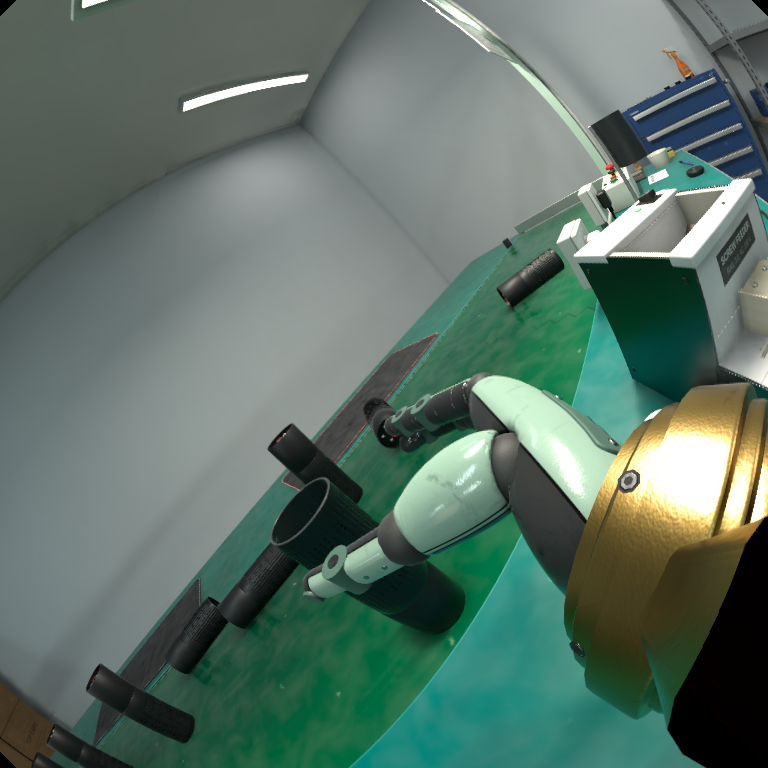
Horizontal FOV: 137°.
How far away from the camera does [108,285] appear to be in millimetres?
1526

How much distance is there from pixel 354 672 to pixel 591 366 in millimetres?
433

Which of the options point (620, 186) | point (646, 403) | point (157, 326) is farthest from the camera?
point (157, 326)

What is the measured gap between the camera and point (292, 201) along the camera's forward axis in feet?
7.685

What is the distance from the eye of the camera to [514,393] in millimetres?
89

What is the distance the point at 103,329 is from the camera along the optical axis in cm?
149.3

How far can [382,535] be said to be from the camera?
8.7cm

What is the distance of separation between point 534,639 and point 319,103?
141.56 inches

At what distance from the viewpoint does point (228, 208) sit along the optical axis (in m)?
2.045

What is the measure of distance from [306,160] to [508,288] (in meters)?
2.833

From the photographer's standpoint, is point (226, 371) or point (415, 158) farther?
point (415, 158)

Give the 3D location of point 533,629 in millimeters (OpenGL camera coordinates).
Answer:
(107, -176, -164)

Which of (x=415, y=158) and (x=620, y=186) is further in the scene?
(x=415, y=158)

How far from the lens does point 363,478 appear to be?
1.838 feet

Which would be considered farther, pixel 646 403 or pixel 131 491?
pixel 131 491

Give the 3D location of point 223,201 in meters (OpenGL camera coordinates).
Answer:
(-1.269, 1.443, -2.028)

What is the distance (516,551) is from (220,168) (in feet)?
10.029

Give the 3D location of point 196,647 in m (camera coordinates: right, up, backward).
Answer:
(-0.332, -0.466, -0.360)

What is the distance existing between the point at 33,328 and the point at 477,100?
3.461 metres

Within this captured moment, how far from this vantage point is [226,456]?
1828 millimetres

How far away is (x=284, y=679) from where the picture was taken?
25.2cm

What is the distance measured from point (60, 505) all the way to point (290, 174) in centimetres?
313.7

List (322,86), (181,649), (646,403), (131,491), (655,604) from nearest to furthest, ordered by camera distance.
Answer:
(655,604) < (646,403) < (181,649) < (131,491) < (322,86)
